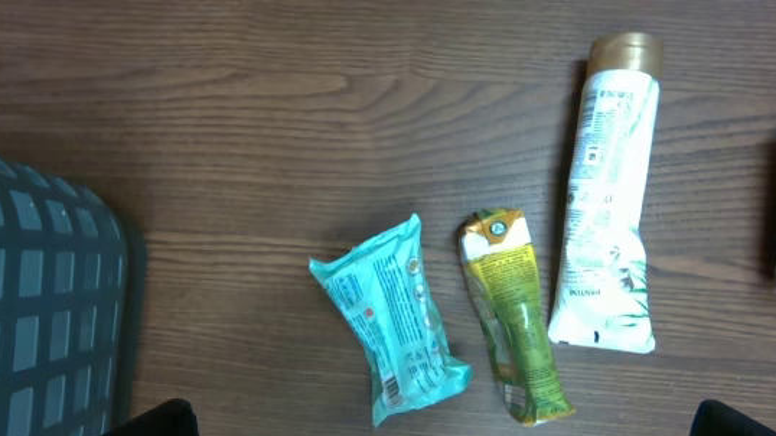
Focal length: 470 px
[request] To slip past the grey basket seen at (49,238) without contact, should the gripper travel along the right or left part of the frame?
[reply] right
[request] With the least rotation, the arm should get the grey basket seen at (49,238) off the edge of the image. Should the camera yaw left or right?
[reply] right
